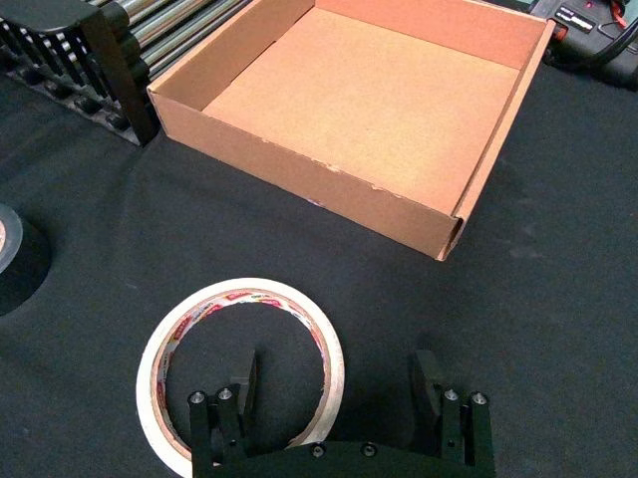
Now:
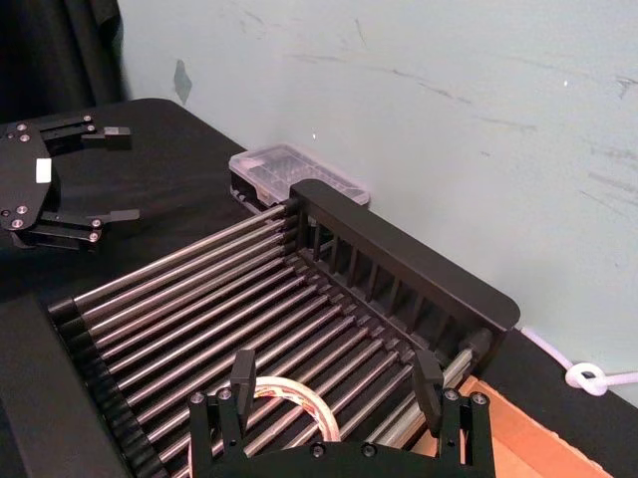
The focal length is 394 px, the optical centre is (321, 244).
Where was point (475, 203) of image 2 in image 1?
out of view
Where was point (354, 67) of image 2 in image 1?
out of view
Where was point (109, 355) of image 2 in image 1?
out of view
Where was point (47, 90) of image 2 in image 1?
out of view
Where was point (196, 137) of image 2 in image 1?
out of view
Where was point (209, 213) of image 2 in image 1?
out of view
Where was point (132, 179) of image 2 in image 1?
out of view
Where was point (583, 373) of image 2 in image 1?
out of view
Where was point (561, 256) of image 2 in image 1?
out of view
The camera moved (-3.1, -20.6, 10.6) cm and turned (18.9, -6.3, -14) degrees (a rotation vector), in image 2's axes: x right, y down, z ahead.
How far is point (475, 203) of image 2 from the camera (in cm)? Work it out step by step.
Match in image 1: out of view, so can't triangulate
Depth ≈ 34.1 cm
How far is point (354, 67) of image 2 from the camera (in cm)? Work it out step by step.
Match in image 1: out of view, so can't triangulate
Depth ≈ 38.3 cm
